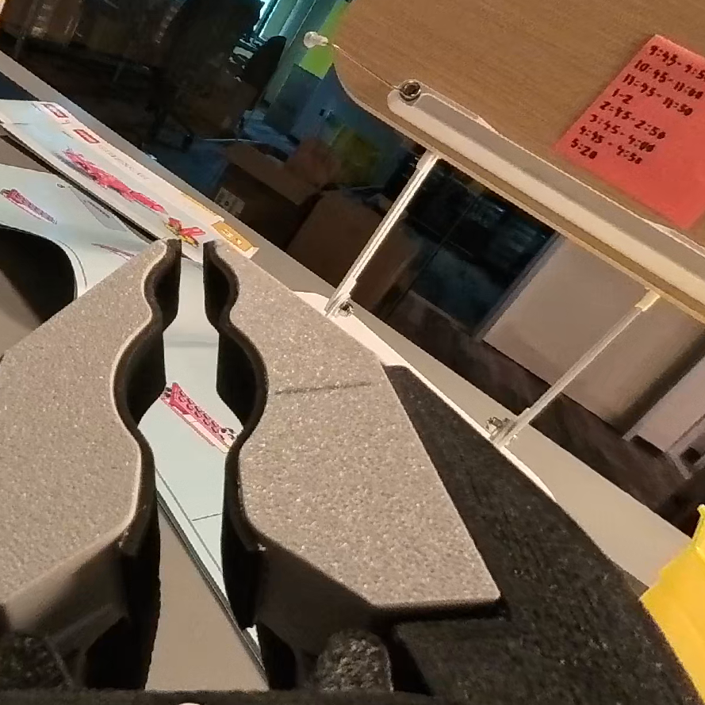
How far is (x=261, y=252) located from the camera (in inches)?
21.47

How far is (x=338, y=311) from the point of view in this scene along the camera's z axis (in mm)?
471

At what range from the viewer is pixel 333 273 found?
2.907 meters

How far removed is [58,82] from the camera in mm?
3301

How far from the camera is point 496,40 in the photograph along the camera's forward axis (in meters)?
0.390

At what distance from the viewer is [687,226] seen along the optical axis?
375mm

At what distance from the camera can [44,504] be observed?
6.9 cm
